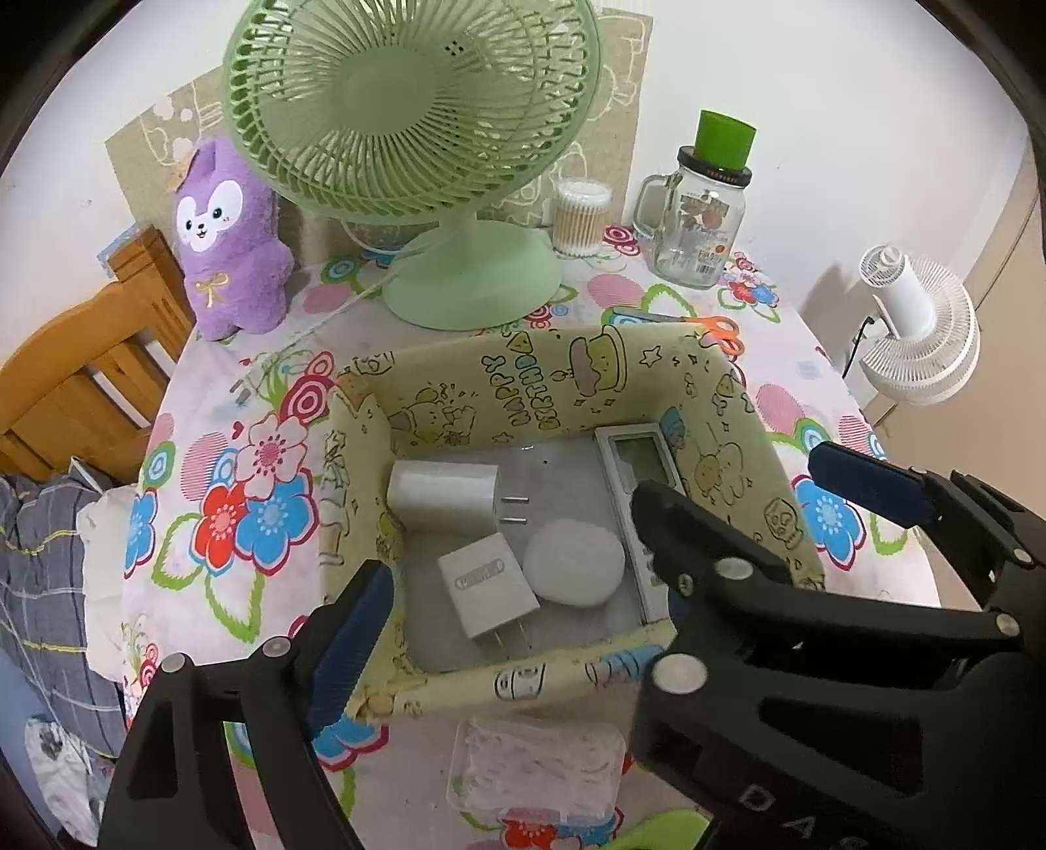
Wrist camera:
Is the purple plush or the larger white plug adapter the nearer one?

the larger white plug adapter

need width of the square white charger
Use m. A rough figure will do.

approx. 0.04 m

